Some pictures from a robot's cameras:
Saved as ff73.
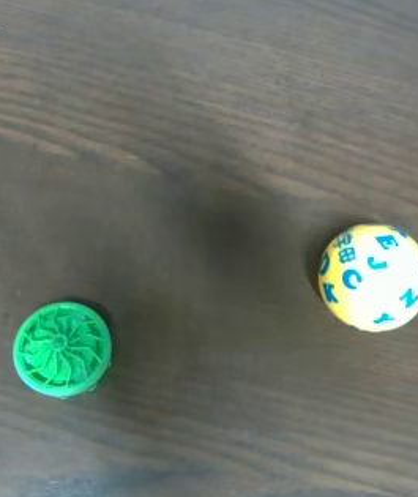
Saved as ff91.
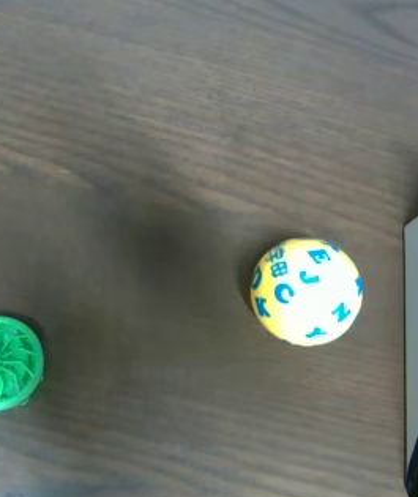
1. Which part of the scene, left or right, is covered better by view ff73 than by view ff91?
Left
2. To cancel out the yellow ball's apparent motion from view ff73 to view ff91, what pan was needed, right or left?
Left
